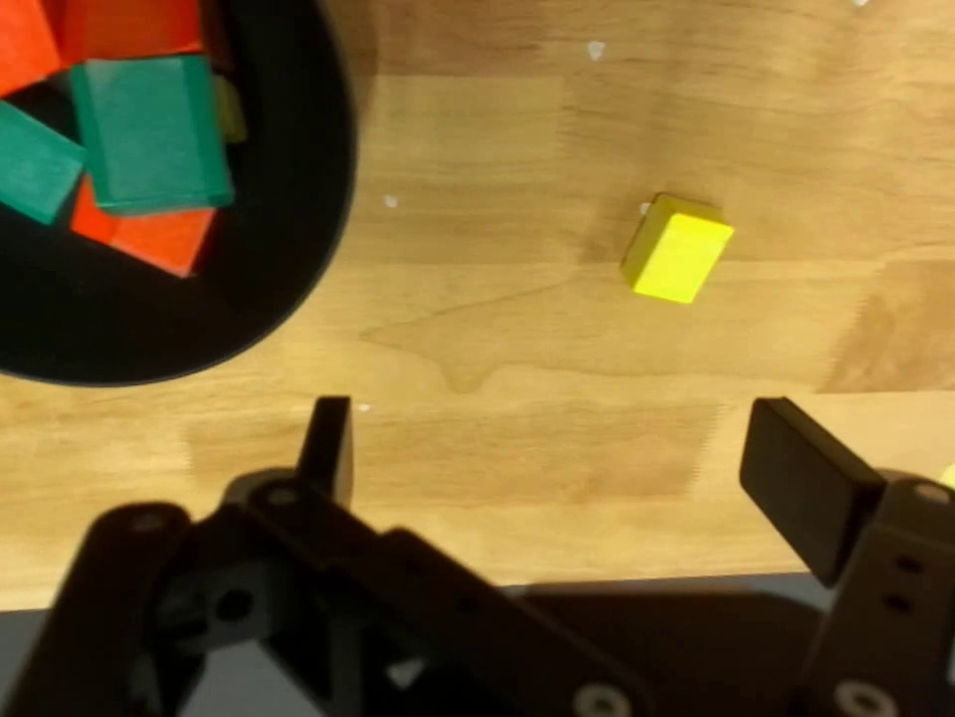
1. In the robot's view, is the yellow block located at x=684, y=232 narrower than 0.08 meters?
yep
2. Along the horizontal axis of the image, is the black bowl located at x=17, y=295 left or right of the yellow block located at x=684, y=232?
left
